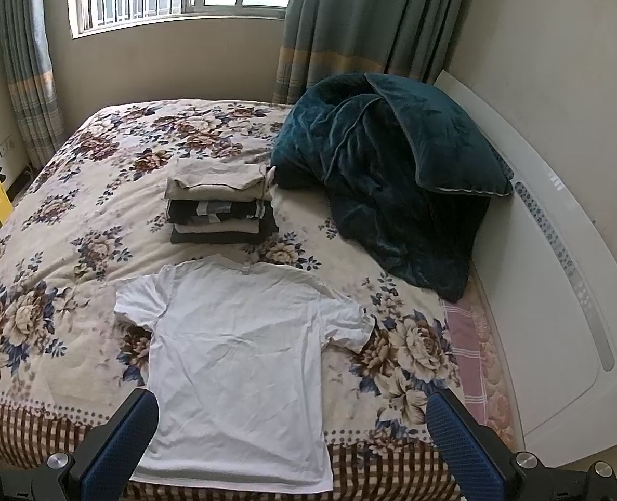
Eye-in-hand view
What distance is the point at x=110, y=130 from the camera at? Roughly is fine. 1185 millimetres.
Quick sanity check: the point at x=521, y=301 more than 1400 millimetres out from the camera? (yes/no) No.
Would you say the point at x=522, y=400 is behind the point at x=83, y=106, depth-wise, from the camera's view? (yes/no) No.
